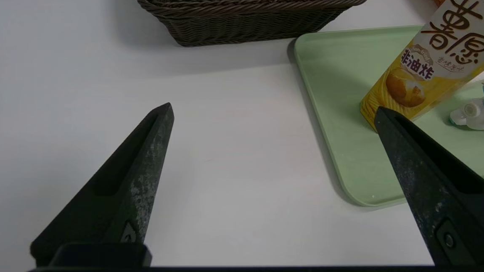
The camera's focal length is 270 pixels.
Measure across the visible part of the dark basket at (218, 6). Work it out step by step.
True span ≈ 25.6 cm
Edges: (143, 7), (349, 7)
Apparent span = 349 − 143 = 206 px
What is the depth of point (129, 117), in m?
0.34
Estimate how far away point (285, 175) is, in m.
0.33
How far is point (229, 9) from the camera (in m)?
0.31
